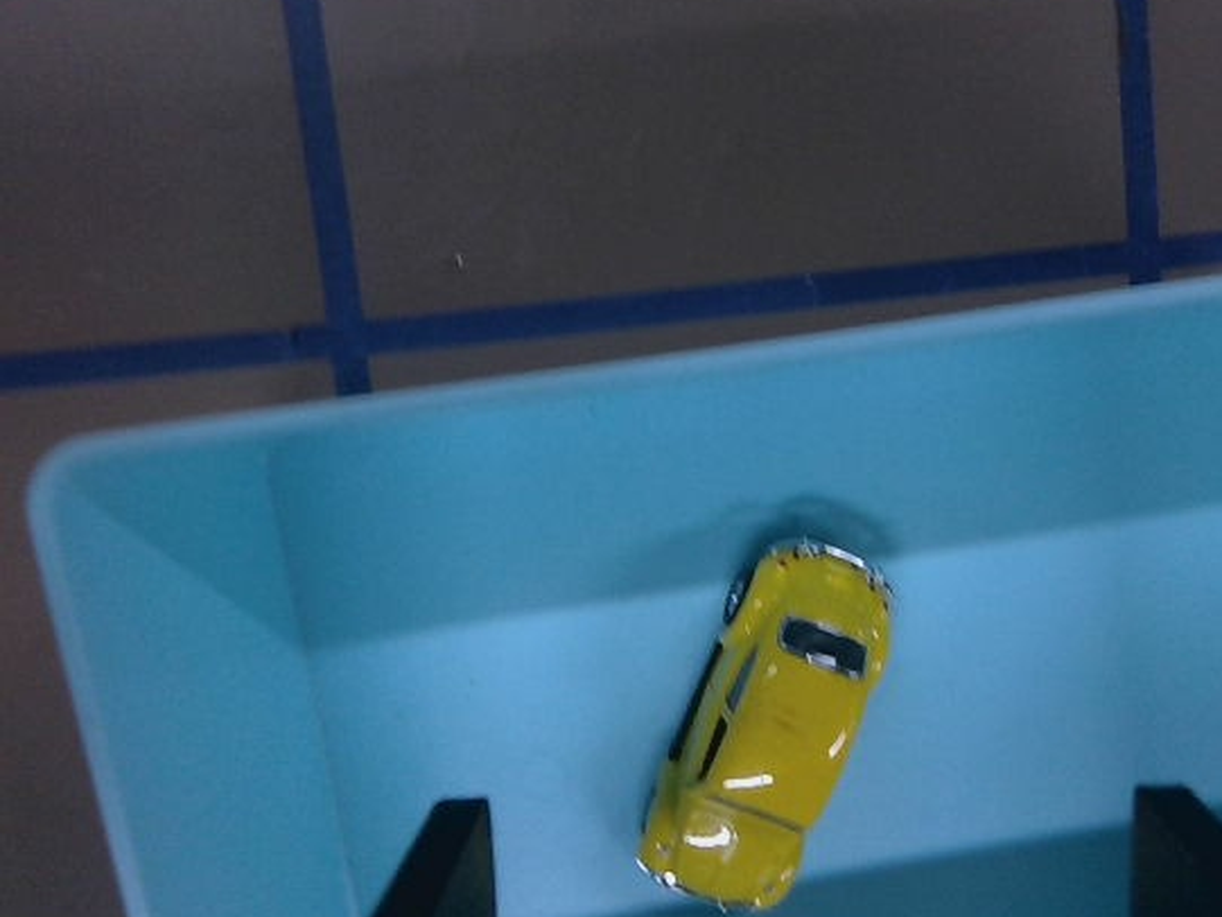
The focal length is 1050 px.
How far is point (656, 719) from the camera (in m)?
0.326
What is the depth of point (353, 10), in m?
0.315
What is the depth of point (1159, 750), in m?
0.344
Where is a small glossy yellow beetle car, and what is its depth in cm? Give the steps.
Pixel: (760, 750)
Edges: (703, 898), (837, 550)
Size in the image = sqrt((837 - 703)^2 + (898 - 550)^2) = 373 px
Physical size ≈ 11.0 cm
Distance from the camera = focal length * physical size / size in the image = 1050 * 11.0 / 373 = 31.0 cm
